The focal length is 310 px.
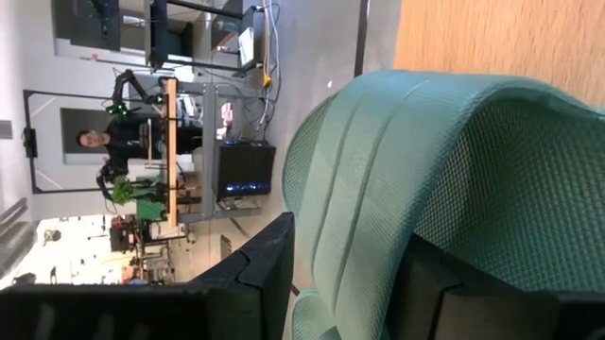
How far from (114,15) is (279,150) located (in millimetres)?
1665

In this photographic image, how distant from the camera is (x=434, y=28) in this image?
0.172 meters

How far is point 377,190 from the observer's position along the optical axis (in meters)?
0.093

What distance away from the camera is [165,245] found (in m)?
6.128

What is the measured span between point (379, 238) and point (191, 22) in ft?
20.171

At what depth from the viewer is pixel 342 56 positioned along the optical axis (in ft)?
6.094

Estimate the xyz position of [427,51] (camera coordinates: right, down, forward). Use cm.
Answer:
(7.1, -7.1, 17.6)

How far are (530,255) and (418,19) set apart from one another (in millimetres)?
142

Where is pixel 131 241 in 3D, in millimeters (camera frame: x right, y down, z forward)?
(-3159, 1237, 5537)

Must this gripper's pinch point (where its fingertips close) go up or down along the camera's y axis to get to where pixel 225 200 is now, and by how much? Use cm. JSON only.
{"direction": "down", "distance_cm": 25.6}

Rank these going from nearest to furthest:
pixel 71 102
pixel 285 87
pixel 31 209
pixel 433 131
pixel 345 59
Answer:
pixel 433 131 < pixel 345 59 < pixel 285 87 < pixel 71 102 < pixel 31 209

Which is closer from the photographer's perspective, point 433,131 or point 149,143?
point 433,131

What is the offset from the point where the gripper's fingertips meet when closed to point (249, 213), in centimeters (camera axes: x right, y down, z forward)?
(-56.9, 38.4, 294.5)

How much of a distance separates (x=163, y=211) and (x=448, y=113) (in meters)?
3.221

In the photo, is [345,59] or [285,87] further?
[285,87]

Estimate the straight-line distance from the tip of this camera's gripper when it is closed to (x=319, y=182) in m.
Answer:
0.022

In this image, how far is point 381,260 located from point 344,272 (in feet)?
0.069

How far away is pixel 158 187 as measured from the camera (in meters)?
2.846

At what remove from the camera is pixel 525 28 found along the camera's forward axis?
13.7 centimetres

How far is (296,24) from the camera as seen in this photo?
2.356 metres

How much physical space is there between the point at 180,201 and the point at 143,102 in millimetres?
962

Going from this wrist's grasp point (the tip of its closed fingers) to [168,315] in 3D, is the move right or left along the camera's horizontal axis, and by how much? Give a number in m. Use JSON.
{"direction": "left", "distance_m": 0.026}

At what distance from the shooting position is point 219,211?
2.979 metres

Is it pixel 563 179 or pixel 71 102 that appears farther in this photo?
pixel 71 102

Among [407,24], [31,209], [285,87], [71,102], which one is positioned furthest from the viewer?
[31,209]

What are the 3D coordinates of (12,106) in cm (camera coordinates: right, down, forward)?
(-390.7, -89.9, 404.9)

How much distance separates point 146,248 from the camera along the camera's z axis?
579.4 cm
